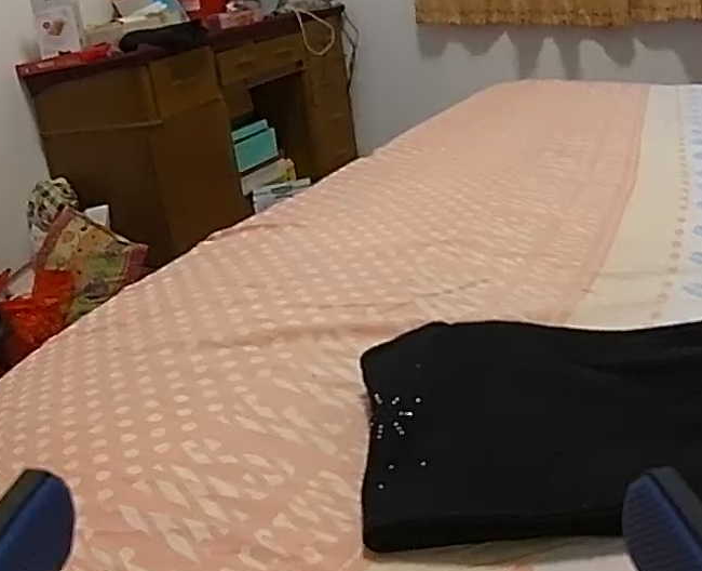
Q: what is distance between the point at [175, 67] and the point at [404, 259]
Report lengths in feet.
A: 4.6 feet
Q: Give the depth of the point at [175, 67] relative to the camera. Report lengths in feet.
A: 5.8 feet
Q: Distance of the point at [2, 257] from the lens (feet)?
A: 6.2 feet
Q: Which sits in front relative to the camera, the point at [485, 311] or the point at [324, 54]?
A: the point at [485, 311]
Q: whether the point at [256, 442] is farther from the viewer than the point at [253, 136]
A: no
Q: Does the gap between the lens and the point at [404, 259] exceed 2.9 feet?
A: no
